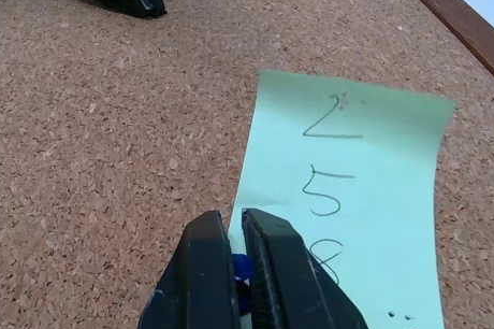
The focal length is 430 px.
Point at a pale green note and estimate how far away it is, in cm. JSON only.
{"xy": [339, 161], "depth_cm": 12.6}
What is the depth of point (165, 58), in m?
0.156
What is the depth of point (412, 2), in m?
0.195
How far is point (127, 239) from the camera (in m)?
0.106
